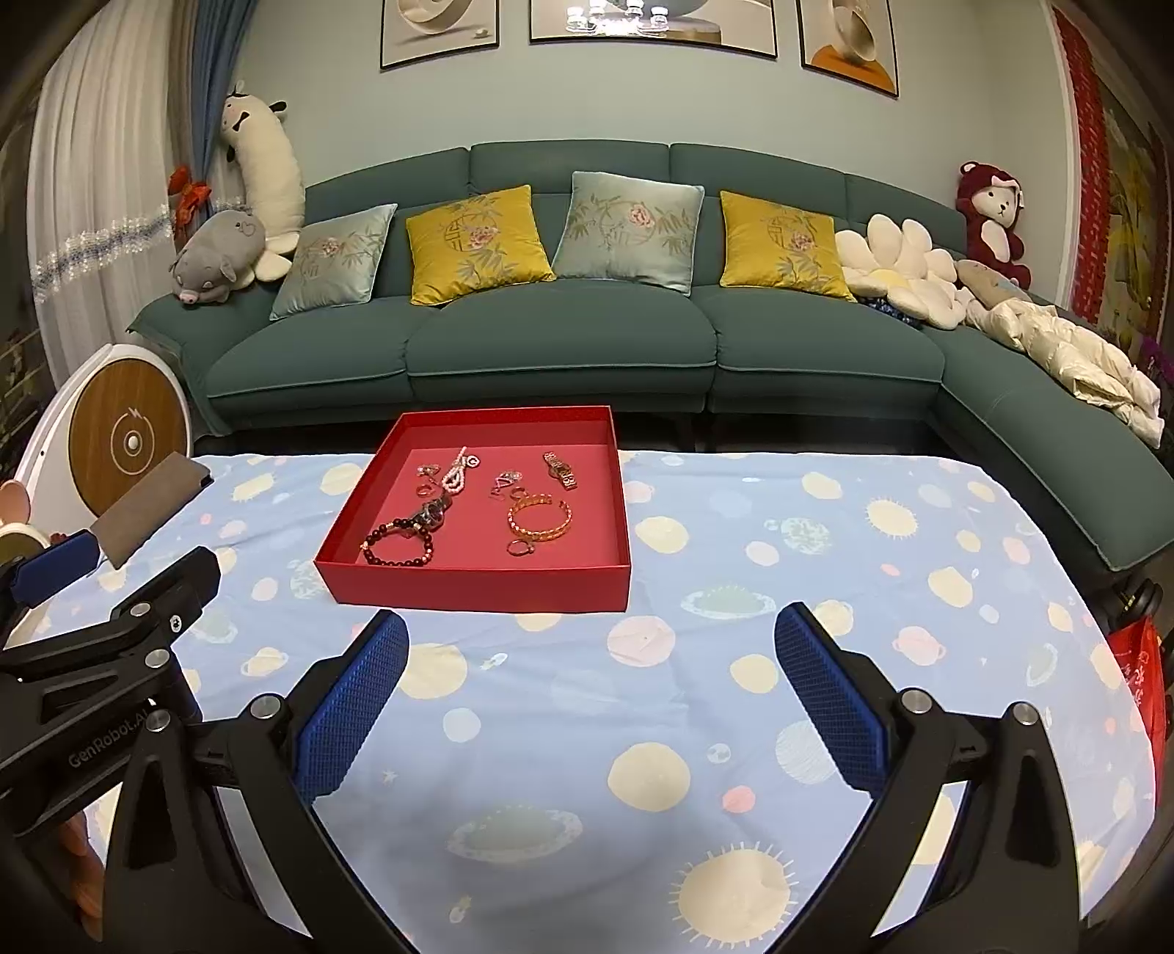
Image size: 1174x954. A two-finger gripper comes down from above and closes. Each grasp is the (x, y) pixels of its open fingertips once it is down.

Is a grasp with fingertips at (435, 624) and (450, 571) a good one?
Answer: Yes

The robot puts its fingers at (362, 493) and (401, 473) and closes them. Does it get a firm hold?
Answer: No

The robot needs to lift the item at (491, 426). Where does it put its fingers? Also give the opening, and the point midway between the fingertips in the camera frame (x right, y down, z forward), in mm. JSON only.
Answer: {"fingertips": [[401, 542], [415, 506]], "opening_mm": 51, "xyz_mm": [-167, 45, 398]}

